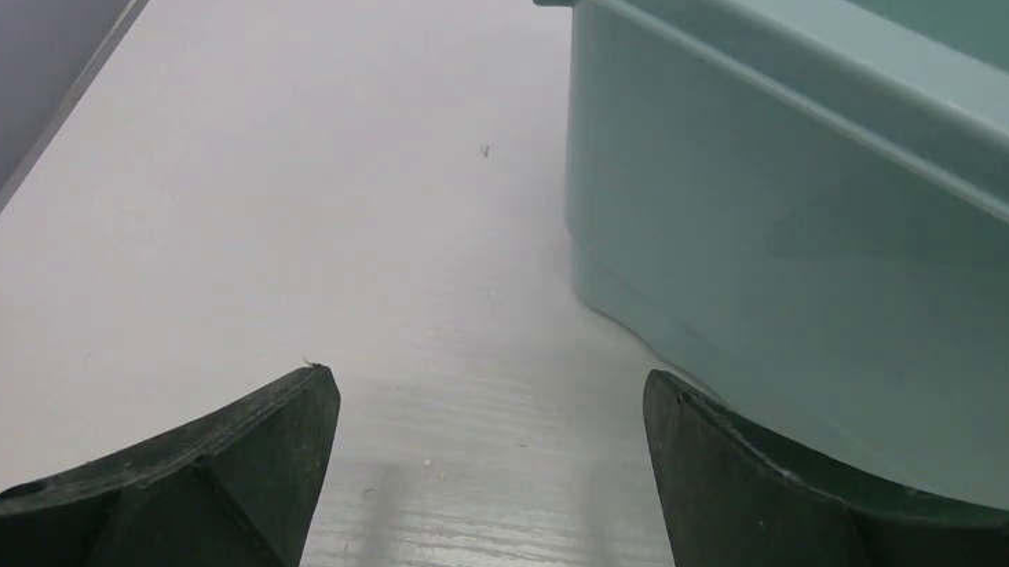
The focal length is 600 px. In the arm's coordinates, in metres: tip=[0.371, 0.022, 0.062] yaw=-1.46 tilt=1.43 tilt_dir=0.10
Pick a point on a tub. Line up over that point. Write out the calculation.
Tub: at (856, 295)
Spot straight below the gripper: (491, 451)
Error right in the image ≈ 0.079 m
Error up in the image ≈ 0.006 m
Image right, in the arm's axes = (cos(yaw), sin(yaw)) = (cos(-1.46), sin(-1.46)) = (0.111, -0.994)
Image up, in the arm's axes = (-sin(yaw), cos(yaw)) = (0.994, 0.111)
Move = error right × image right + error up × image up = 0.079 × (0.111, -0.994) + 0.006 × (0.994, 0.111) = (0.015, -0.078) m
Target = tip + move = (0.371, 0.022) + (0.015, -0.078) = (0.386, -0.056) m
Distance to move = √(0.015² + (-0.078)²) = 0.079 m
Lined up to begin with (within 0.02 m)? 0.079 ≥ 0.02, so no
